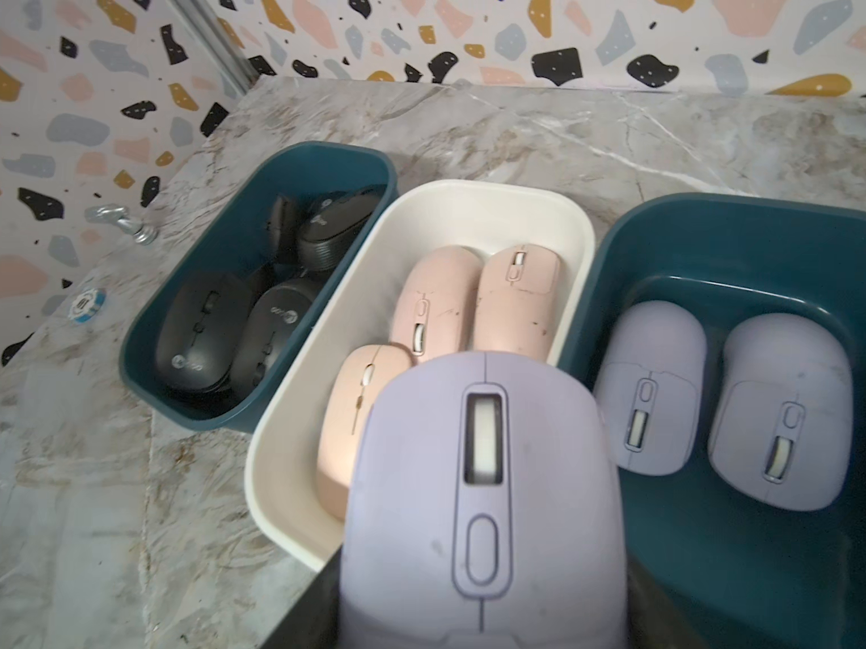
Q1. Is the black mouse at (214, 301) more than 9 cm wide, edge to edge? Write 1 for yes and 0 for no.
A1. 0

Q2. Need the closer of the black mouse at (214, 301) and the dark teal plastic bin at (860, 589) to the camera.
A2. the dark teal plastic bin

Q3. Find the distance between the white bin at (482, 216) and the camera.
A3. approx. 297 mm

